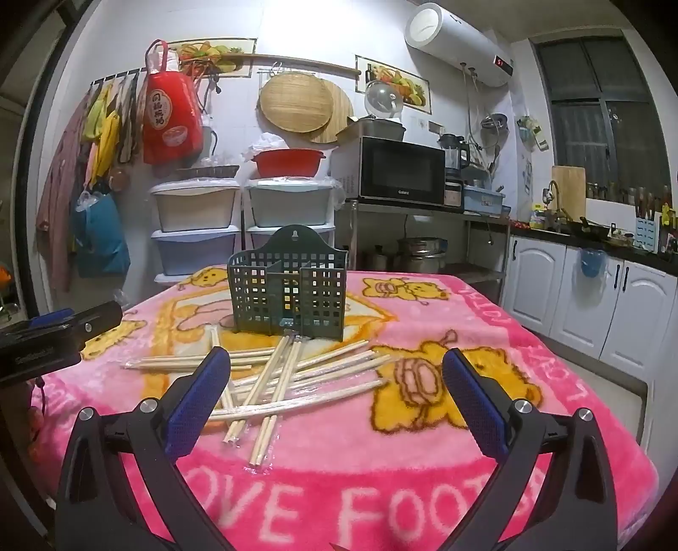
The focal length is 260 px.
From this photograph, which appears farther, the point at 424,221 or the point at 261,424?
the point at 424,221

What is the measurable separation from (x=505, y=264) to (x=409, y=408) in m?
1.642

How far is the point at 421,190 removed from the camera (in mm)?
1023

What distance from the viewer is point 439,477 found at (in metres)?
0.143

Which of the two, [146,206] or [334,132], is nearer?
[146,206]

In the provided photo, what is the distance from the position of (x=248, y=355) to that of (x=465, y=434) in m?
0.270

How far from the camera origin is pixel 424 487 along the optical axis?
0.135 m

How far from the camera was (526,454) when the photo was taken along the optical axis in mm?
42

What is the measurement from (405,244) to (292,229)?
35.95 inches

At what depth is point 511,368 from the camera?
0.895 feet

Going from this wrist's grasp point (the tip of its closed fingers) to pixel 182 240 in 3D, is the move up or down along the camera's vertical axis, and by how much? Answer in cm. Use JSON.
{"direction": "up", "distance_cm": 16.8}

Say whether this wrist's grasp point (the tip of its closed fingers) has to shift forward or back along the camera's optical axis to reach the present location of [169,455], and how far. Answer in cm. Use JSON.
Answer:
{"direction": "back", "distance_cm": 8.1}

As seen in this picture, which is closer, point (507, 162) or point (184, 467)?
point (184, 467)

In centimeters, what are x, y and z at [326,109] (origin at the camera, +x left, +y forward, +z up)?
(4.9, 114.7, 87.8)

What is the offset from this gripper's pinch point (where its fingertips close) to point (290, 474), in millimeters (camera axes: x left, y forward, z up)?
(36, 23, -110)

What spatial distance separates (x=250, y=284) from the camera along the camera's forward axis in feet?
1.204

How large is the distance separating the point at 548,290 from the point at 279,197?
1585 millimetres

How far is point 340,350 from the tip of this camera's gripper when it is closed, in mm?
213

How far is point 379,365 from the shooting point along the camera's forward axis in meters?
0.308

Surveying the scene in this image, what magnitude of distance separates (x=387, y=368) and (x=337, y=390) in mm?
74

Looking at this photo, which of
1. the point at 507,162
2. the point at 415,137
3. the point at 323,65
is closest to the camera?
the point at 323,65

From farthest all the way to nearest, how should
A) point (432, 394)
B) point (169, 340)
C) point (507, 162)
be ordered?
point (507, 162)
point (169, 340)
point (432, 394)

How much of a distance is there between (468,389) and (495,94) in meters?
2.459

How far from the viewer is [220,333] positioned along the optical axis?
0.378 metres

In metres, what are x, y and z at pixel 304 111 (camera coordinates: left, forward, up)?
(0.160, 1.106, 0.837)

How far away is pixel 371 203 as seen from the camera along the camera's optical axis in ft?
3.345

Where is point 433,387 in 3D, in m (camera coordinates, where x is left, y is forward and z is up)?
(-0.109, 0.259, -0.122)
